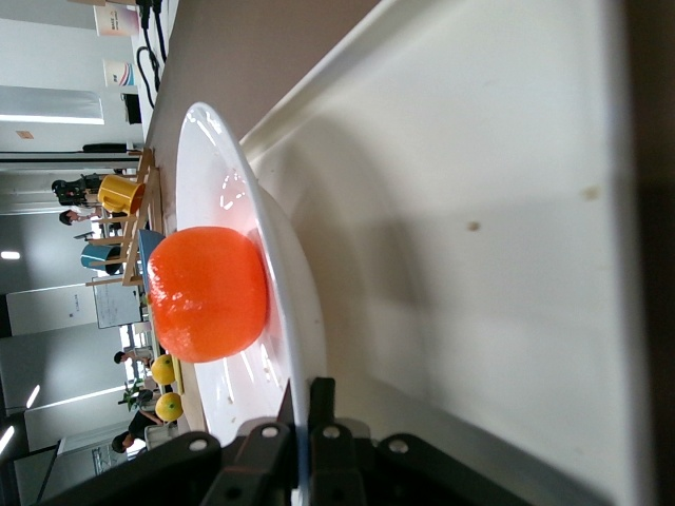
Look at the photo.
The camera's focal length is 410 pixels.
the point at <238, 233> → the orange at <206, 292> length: 4.1 centimetres.
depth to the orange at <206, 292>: 19.7 centimetres.
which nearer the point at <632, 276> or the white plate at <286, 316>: The point at <632, 276>.
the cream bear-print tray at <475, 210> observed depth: 11.3 centimetres.
